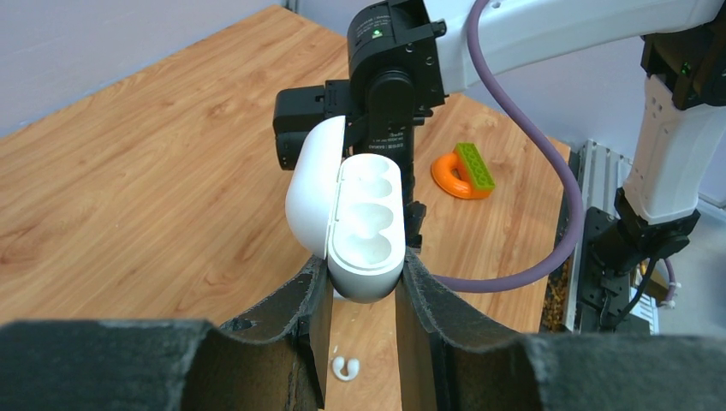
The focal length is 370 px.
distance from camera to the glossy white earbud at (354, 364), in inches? about 15.0 in
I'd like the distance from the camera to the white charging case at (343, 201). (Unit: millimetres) about 123 mm
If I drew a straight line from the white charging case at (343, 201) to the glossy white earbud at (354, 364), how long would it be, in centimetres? about 30.5 cm
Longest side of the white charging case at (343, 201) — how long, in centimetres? about 6.4 cm
